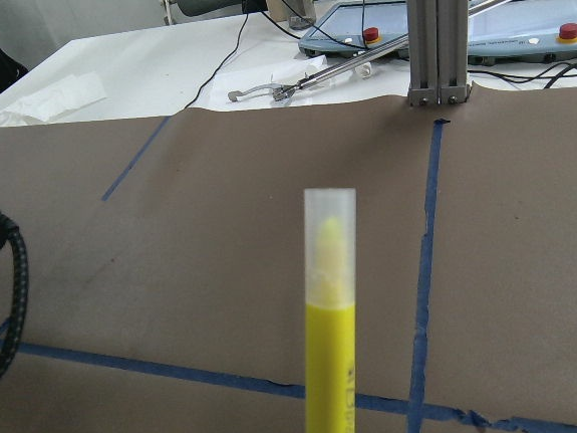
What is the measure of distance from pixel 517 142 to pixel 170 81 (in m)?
0.823

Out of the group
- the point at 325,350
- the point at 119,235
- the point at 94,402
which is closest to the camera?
the point at 325,350

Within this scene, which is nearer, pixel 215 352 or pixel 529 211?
pixel 215 352

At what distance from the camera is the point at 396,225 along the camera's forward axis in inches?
17.18

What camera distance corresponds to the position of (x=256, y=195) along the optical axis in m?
0.522

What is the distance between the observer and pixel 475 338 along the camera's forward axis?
33.5cm

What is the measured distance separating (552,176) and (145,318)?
402 millimetres

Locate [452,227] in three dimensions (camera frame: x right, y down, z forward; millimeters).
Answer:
(147, 10, 418)

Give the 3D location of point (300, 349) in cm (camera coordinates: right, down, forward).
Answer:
(0.9, 10.4, 36.4)

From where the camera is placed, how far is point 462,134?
0.513 m

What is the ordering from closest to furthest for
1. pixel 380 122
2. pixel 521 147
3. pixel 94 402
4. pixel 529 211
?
pixel 94 402, pixel 529 211, pixel 521 147, pixel 380 122

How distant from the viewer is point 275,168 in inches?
21.66

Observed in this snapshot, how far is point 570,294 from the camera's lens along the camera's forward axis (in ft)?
1.125

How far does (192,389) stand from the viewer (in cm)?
36.1

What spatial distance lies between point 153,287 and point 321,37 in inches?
28.00

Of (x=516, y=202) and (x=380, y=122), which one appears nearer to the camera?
(x=516, y=202)

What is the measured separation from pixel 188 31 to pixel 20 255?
4.089 feet

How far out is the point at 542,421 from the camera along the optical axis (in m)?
0.285

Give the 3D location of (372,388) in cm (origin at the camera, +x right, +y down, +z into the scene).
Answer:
(6.0, 12.2, 32.7)

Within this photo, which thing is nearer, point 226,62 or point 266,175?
point 266,175

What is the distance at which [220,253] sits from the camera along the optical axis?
1.527 ft

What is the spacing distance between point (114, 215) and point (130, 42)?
98.2 centimetres

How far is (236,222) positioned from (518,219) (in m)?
0.272
